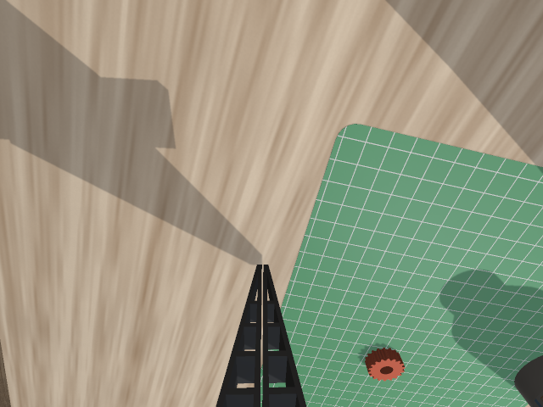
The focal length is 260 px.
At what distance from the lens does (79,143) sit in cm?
11.6

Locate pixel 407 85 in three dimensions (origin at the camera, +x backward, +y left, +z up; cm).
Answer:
(-10.3, -5.4, 4.7)

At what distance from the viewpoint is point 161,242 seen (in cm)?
13.9

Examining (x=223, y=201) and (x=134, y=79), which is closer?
(x=134, y=79)

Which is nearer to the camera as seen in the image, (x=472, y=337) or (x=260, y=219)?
(x=260, y=219)

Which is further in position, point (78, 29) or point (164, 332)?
point (164, 332)

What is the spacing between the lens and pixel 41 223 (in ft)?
0.44

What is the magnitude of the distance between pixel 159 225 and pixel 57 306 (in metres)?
0.10

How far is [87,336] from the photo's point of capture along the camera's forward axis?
17.3 cm

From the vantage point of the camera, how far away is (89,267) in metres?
0.15

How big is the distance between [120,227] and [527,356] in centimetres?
26.8

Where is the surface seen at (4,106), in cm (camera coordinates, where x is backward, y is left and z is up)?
(-11.0, 11.4, 4.1)

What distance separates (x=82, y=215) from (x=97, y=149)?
39mm

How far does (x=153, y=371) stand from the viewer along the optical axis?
0.620 feet

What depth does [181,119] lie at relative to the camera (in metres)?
0.11

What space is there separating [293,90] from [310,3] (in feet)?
0.09

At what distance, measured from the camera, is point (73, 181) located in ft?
0.41
